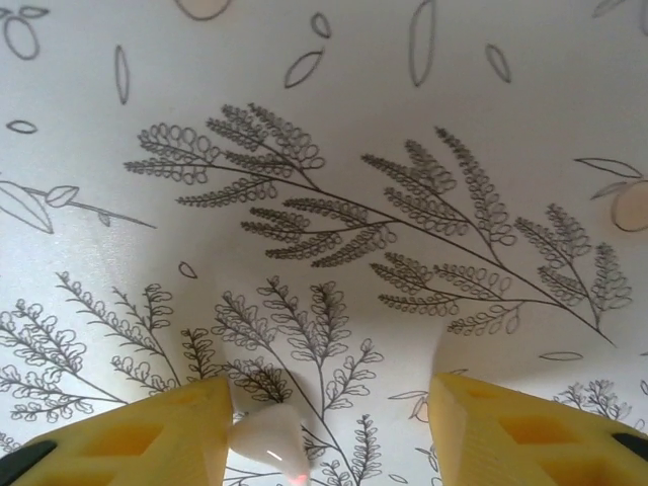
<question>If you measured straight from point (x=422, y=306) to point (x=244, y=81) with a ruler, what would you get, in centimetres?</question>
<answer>6</answer>
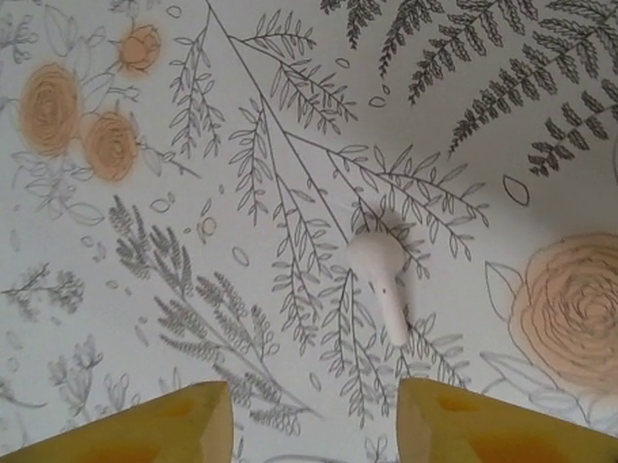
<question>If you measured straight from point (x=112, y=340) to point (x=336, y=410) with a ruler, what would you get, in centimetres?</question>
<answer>10</answer>
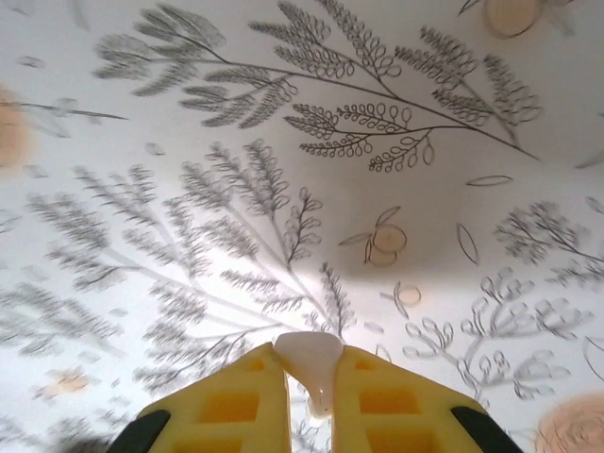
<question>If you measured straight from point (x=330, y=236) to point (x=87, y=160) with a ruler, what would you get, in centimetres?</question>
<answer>7</answer>
